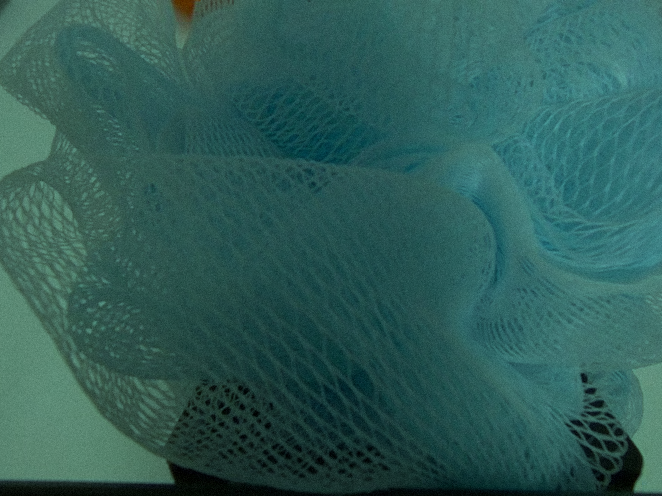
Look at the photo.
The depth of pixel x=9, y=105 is 40.2 centimetres.
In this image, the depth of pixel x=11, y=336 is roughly 33.9 centimetres.
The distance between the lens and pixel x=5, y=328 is 34.1 centimetres.
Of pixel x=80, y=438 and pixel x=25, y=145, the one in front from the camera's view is pixel x=80, y=438.
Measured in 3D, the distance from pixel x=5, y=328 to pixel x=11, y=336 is 0.8 centimetres.
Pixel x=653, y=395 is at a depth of 39.2 centimetres.
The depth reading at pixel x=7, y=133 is 39.3 centimetres.
